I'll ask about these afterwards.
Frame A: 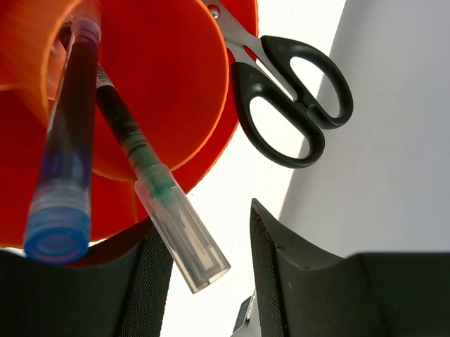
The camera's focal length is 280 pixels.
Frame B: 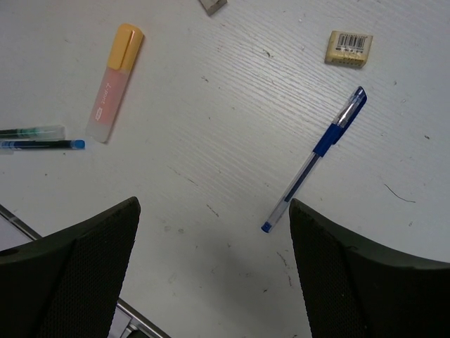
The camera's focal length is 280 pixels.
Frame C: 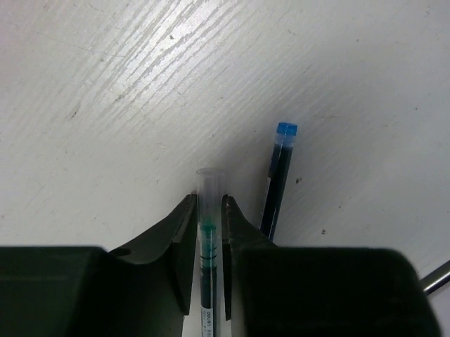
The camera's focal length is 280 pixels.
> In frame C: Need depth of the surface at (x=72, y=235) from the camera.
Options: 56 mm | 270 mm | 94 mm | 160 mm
160 mm
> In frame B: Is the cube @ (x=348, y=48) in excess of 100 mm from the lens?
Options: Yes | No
Yes
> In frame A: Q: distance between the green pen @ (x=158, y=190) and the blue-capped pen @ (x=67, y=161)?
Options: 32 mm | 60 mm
32 mm
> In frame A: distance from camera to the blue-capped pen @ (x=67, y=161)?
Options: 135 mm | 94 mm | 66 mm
66 mm
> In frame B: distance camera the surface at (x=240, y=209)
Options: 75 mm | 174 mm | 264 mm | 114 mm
264 mm
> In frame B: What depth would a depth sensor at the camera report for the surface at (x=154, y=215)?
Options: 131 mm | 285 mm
285 mm
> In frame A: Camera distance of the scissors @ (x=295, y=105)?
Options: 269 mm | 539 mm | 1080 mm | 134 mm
134 mm
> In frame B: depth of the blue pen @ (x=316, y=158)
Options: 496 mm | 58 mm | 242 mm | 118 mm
242 mm
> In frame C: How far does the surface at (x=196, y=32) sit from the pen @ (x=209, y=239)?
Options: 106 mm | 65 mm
106 mm
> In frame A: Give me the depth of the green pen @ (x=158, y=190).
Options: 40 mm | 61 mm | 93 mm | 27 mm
93 mm
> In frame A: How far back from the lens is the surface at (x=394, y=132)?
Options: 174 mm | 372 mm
372 mm
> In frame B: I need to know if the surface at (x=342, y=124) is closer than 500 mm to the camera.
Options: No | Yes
Yes
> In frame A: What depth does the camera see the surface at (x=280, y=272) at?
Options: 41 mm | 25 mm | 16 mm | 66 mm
66 mm
